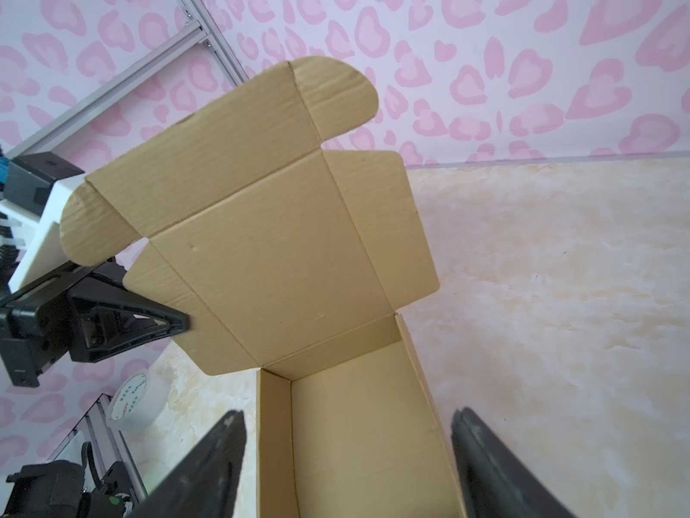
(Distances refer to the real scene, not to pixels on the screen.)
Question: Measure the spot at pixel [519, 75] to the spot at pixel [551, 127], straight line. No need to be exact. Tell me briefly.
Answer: Around 10 centimetres, point to point.

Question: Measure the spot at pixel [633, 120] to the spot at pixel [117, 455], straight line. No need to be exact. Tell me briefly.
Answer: Around 96 centimetres, point to point.

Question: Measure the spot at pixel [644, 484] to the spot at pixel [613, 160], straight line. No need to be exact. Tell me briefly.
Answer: Around 38 centimetres, point to point.

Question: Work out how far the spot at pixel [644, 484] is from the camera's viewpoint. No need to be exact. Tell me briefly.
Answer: Roughly 23 centimetres.

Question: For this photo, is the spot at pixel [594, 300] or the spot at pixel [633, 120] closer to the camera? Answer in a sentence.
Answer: The spot at pixel [594, 300] is the nearer one.

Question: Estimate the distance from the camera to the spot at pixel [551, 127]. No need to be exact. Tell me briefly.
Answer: About 46 centimetres from the camera.

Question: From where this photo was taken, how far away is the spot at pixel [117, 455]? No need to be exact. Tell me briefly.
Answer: Maybe 52 centimetres.

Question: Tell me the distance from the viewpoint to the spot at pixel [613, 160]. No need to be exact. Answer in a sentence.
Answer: It's roughly 42 centimetres from the lens.

